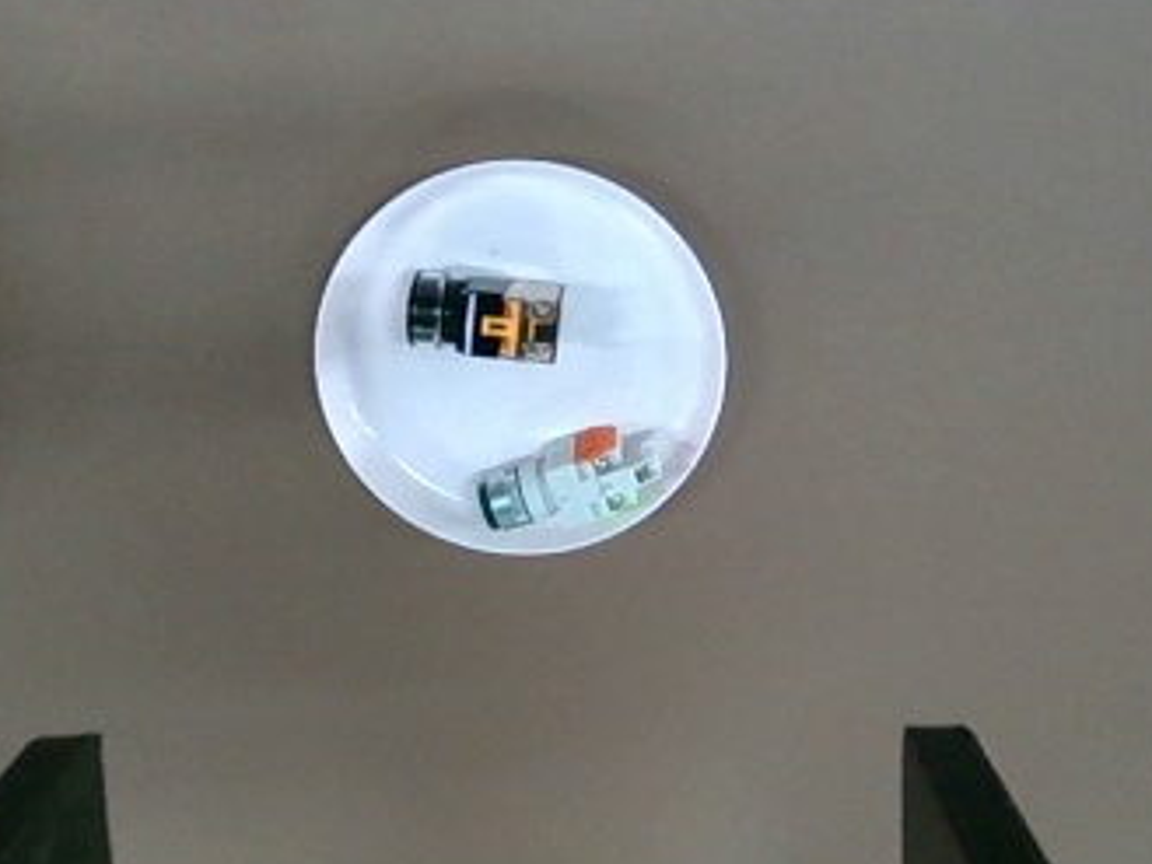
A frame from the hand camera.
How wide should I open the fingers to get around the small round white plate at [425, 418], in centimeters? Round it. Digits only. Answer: 18
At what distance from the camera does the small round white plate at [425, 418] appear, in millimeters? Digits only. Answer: 625
